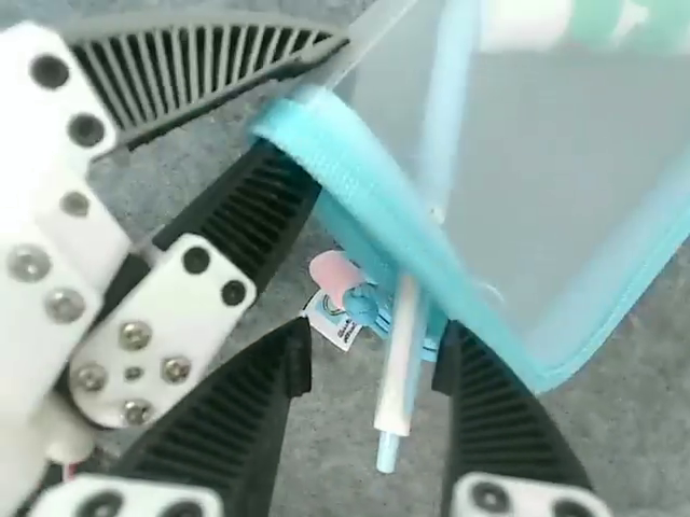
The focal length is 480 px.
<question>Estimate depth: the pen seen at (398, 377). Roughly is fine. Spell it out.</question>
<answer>five inches</answer>
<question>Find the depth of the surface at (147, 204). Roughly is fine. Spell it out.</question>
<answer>eight inches</answer>
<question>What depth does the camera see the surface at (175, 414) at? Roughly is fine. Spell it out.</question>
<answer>four inches</answer>
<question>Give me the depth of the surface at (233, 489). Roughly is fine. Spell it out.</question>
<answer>three inches</answer>
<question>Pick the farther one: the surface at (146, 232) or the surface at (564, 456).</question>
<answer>the surface at (146, 232)</answer>
